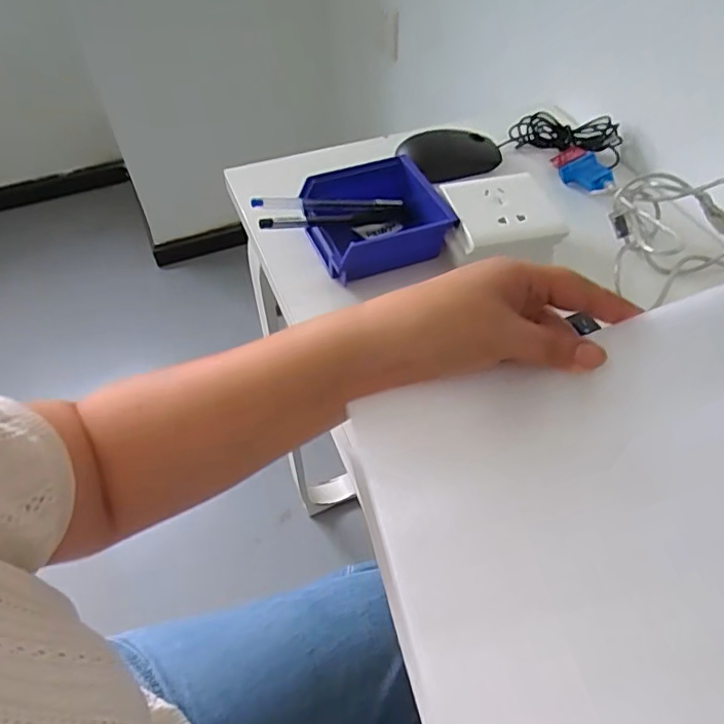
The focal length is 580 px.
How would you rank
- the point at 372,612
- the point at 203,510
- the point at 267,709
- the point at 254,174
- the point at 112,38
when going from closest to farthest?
the point at 267,709 < the point at 372,612 < the point at 254,174 < the point at 112,38 < the point at 203,510

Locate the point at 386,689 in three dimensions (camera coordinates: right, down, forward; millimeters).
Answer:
(22, 290, 511)

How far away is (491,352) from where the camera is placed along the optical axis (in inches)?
11.82

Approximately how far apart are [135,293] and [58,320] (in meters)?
0.299

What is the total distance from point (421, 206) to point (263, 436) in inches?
12.36

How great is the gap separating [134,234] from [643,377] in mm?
1519

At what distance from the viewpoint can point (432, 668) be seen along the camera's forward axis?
0.257m

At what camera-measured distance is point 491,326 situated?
0.963ft

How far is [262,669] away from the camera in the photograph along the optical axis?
0.490 meters

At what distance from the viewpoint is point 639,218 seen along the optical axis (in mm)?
517

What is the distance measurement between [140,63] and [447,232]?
66.5 centimetres

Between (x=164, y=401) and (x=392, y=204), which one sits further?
(x=392, y=204)

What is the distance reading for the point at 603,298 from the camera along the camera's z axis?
0.307 meters

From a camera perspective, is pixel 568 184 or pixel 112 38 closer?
pixel 568 184

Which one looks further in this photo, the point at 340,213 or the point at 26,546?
the point at 340,213

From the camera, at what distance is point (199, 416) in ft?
1.081

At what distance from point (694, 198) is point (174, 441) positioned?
0.467 m

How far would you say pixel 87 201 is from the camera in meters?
1.558

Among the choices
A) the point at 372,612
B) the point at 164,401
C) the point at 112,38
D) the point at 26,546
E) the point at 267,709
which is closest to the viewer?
the point at 26,546

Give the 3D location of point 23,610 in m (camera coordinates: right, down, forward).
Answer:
(-0.149, 0.109, 0.251)

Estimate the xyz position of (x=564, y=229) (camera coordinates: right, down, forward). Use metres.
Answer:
(0.165, -0.108, 0.472)

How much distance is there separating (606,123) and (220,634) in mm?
620

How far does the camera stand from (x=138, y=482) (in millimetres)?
340
